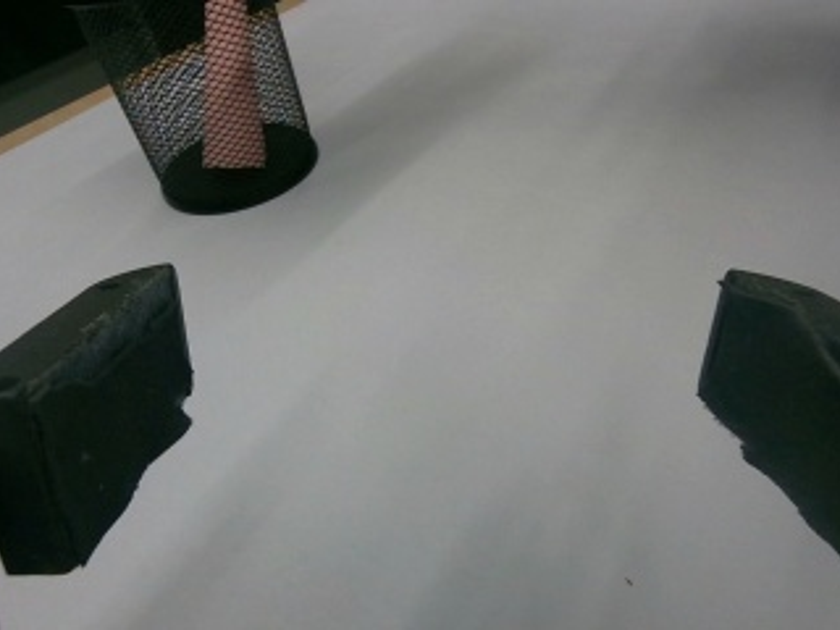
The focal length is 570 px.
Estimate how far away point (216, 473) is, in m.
0.165
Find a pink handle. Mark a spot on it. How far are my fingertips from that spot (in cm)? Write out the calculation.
Where the fingertips would meet: at (456, 347), depth ≈ 11.2 cm
Pink handle: at (227, 85), depth ≈ 25.0 cm
Ahead = object depth − fingertip depth = 25.0 − 11.2 = 13.8 cm
Right of the fingertips ≈ -8.8 cm
Down from the fingertips ≈ -10.7 cm
Straight-line distance = √(ahead² + right² + down²) = √(13.8² + (-8.8)² + (-10.7)²) = 19.6 cm
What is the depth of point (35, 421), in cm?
6.2
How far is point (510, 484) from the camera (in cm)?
14.9
